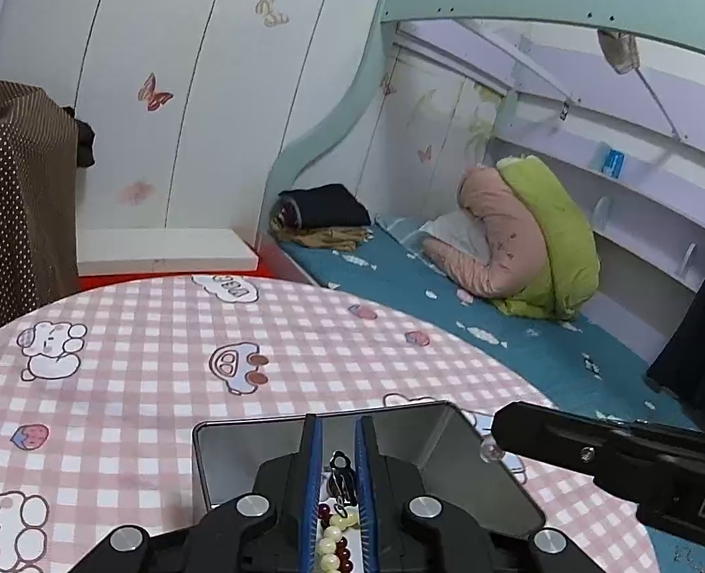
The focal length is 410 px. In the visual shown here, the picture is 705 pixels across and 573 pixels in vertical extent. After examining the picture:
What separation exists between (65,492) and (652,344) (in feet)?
6.103

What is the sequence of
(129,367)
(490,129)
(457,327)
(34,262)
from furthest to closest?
(490,129)
(457,327)
(34,262)
(129,367)

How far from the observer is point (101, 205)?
1.228 metres

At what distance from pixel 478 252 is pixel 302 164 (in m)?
0.757

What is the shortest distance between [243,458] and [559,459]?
0.456ft

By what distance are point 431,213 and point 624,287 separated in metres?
1.018

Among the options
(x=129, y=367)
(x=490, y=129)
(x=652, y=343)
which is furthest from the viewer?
(x=490, y=129)

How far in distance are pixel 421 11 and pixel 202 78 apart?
0.804 meters

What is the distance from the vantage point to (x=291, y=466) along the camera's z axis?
0.092 meters

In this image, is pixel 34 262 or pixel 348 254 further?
pixel 348 254

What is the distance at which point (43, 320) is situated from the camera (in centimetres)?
28.2

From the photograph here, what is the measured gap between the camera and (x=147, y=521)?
0.166 m

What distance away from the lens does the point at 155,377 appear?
268 mm

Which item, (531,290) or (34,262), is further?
(531,290)

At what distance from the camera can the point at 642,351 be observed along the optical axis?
1400 mm

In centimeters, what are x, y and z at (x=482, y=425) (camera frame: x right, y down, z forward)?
(11.1, 11.6, 31.9)

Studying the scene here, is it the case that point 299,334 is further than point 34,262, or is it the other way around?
point 34,262

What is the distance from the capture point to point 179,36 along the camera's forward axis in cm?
110.5

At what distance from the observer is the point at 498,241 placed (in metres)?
1.421

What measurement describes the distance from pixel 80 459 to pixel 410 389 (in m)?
0.262

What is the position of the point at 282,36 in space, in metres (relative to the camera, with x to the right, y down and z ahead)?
(-0.244, -0.926, 1.288)

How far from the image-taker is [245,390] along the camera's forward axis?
0.287 metres

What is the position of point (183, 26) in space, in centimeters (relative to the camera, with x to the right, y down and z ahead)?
(-55.6, -90.0, 109.3)
